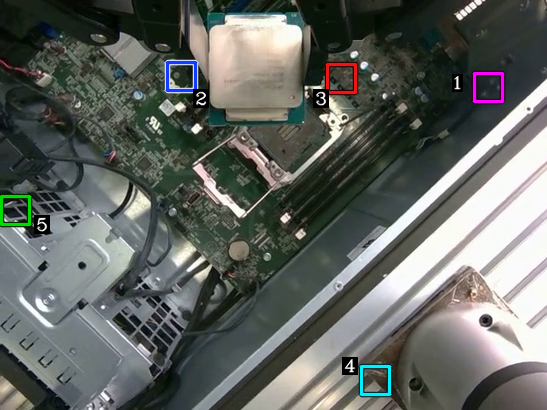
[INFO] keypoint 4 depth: 35.4 cm
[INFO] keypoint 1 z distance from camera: 26.8 cm
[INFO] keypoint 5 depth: 26.3 cm
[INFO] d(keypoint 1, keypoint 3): 12.2 cm
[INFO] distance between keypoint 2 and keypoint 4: 36.4 cm
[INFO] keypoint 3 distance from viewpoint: 31.8 cm
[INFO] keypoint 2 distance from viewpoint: 31.8 cm
